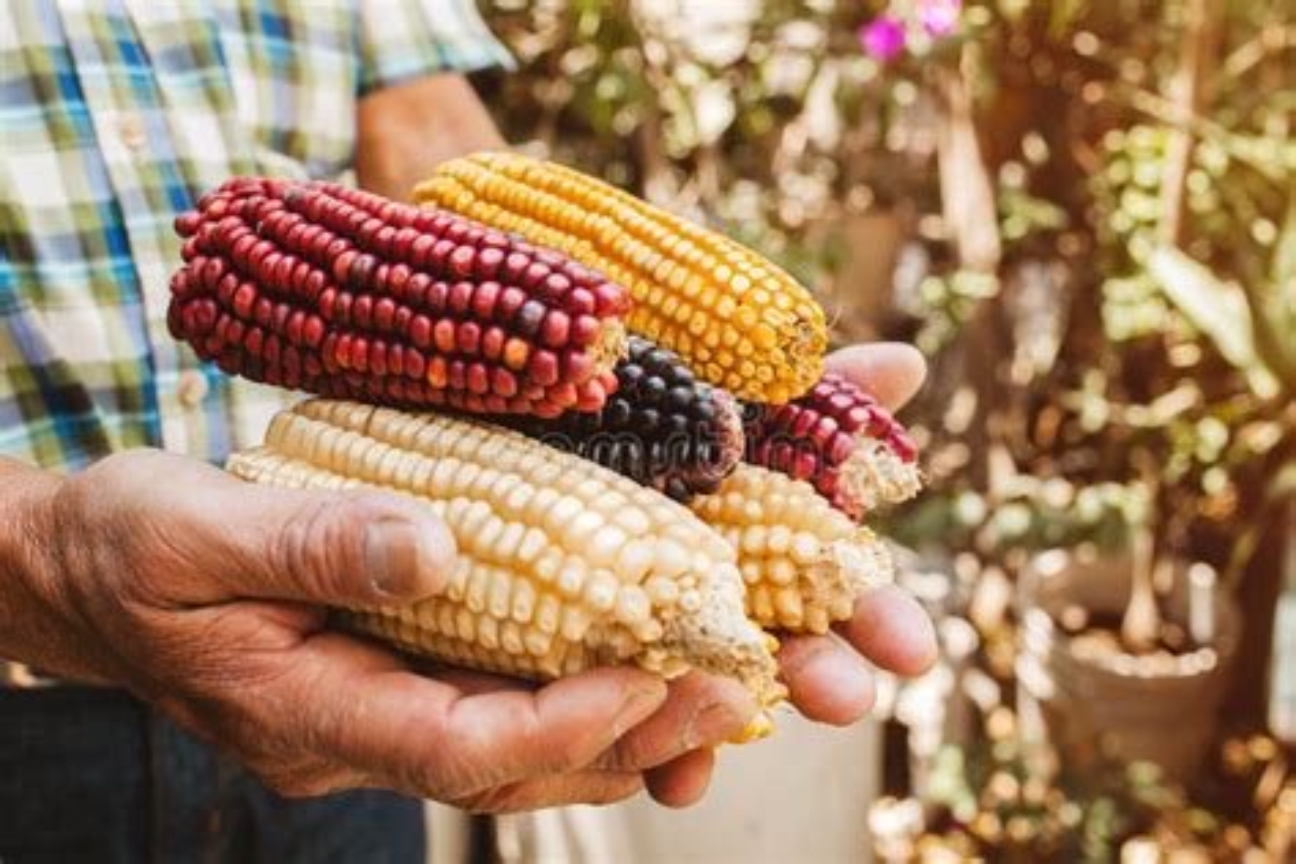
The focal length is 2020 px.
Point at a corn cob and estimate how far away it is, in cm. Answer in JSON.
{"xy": [531, 548], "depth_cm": 54.7}
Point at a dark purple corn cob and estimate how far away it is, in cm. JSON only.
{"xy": [392, 304], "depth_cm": 58.1}
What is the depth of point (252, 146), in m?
0.739
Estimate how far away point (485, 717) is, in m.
0.537
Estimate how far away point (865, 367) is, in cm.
69.8
